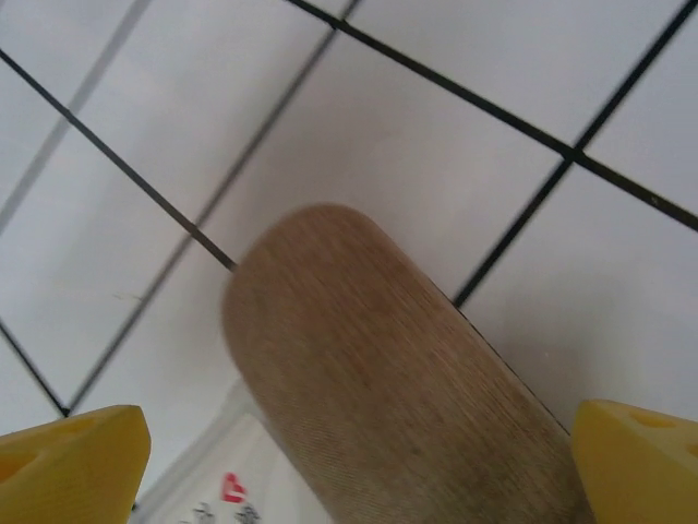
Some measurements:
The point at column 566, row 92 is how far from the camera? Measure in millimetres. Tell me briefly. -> That's 136 millimeters.
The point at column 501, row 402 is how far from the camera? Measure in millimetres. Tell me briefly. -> That's 106 millimeters.
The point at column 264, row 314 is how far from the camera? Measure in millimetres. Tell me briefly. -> That's 129 millimeters.
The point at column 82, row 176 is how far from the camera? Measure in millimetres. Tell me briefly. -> That's 200 millimeters.
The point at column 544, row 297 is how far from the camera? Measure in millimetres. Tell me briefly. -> That's 131 millimeters.
